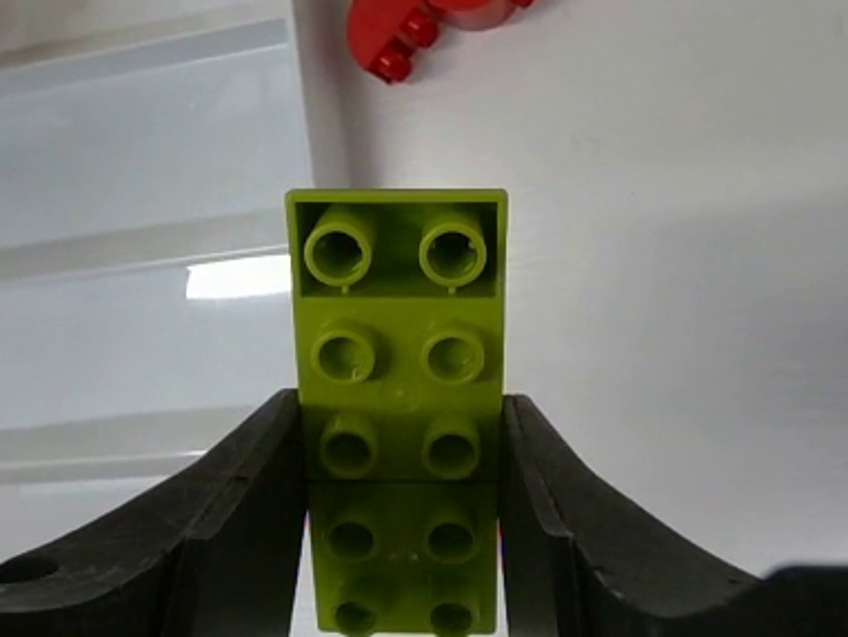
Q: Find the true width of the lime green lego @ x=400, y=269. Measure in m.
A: 0.030 m
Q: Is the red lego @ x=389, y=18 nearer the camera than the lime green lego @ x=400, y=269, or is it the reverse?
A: the lime green lego
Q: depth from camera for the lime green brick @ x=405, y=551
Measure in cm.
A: 14.1 cm
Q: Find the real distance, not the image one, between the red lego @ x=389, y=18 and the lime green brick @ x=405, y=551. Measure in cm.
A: 20.9 cm
